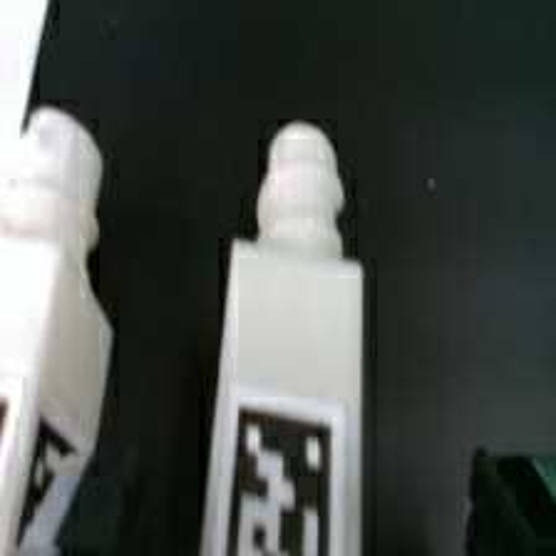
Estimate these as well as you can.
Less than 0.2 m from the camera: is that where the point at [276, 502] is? yes
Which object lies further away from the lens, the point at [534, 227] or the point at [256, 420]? the point at [534, 227]
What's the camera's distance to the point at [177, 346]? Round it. 0.12 m
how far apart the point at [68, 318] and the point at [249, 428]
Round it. 0.05 m
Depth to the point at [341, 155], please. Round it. 0.14 m
